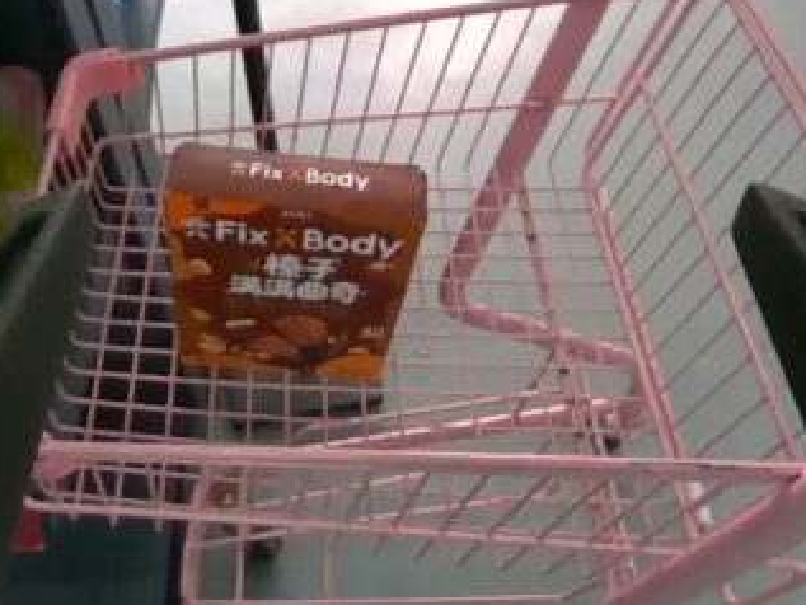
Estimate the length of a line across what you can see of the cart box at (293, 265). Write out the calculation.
Physical size ≈ 13.3 cm
Opposite edges: (171, 254), (409, 276)
Size in pixels = sqrt((409 - 171)^2 + (276 - 254)^2) = 239 px
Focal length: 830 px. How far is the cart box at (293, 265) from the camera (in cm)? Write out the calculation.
Depth = focal length * physical size / size in pixels = 830 * 13.3 / 239 = 46.2 cm
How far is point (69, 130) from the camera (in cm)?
54.8
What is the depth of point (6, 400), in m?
0.094
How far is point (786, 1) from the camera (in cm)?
187.6
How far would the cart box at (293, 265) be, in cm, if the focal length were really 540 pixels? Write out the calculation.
Depth = focal length * physical size / size in pixels = 540 * 13.3 / 239 = 30.1 cm
